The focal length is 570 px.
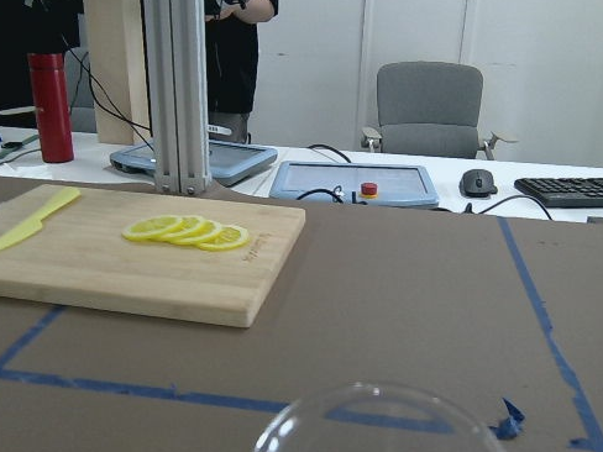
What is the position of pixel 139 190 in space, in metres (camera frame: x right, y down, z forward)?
(-0.207, -0.045, 0.737)

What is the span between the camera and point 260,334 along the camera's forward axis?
44.5 cm

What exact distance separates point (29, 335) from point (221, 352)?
0.484ft

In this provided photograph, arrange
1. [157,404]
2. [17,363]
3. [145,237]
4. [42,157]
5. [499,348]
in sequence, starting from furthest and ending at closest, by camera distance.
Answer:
[42,157] > [145,237] > [499,348] > [17,363] > [157,404]

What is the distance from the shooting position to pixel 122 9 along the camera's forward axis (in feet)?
4.239

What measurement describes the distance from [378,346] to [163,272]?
0.647ft

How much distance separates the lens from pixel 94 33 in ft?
4.334

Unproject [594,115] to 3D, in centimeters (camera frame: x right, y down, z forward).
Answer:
(127.6, -48.1, 244.4)

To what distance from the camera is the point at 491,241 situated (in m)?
0.630

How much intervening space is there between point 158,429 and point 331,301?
0.194 metres

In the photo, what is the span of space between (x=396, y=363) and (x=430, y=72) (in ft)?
6.747

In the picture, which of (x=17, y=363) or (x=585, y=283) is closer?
(x=17, y=363)

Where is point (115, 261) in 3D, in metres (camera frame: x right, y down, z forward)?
(-0.166, 0.032, 0.518)

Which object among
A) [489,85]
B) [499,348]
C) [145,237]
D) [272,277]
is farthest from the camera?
[489,85]

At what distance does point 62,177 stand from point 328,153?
0.587 m

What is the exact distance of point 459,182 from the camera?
3.883 ft

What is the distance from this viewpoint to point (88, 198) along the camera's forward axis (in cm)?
66.7

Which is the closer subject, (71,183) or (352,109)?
(71,183)

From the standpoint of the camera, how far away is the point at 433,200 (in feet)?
3.225

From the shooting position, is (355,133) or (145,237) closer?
(145,237)

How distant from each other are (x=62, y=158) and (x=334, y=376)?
1027 millimetres

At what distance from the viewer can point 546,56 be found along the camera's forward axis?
2391 millimetres

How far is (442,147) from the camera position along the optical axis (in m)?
2.301
